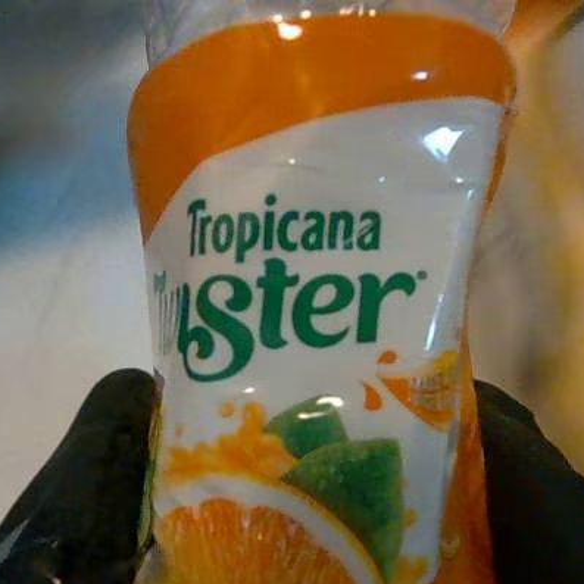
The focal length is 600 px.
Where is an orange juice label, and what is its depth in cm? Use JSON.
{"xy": [315, 169], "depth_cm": 6.1}
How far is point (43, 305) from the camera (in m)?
0.203
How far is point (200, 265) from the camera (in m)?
0.063
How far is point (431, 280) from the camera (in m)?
0.060
